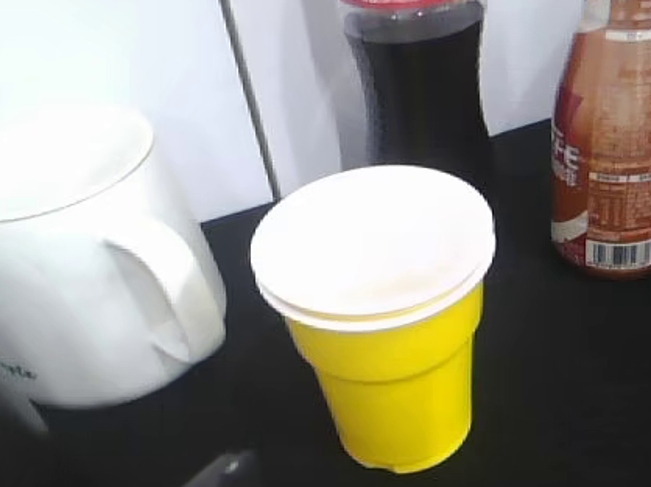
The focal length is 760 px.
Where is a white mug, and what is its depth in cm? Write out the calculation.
Position in the image: (92, 291)
Endpoints: (13, 123), (144, 394)
Apparent span = √((144 - 13)² + (394 - 123)²) = 301 px
Physical span ≈ 11.2 cm
Depth = focal length × physical span / apparent span = 760 × 11.2 / 301 = 28.3 cm
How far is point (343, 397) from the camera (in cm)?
22.7
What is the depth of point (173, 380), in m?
0.289
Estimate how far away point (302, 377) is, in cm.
28.5
